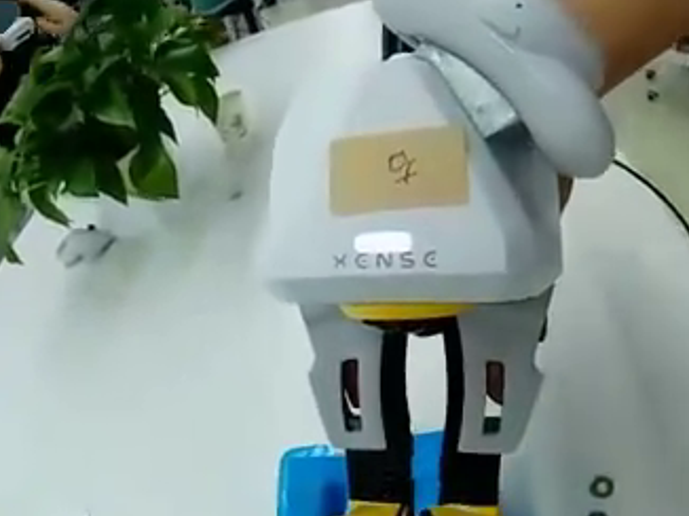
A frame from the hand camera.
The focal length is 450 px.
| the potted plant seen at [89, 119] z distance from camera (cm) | 34.2 |
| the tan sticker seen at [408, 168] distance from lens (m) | 0.075 |
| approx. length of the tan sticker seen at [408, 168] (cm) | 2.4 |
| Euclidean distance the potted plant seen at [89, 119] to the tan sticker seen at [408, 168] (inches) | 17.9 |
